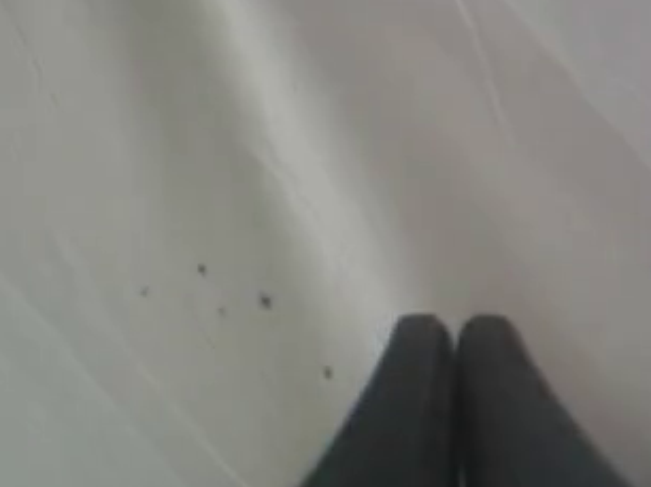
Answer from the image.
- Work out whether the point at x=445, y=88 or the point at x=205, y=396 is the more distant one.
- The point at x=205, y=396.
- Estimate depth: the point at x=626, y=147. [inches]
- 31.1 in.
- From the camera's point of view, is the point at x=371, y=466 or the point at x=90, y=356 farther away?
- The point at x=90, y=356.
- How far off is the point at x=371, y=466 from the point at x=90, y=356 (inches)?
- 37.2 in.
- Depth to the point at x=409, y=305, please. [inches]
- 34.7 in.
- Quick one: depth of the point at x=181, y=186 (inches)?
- 37.1 in.
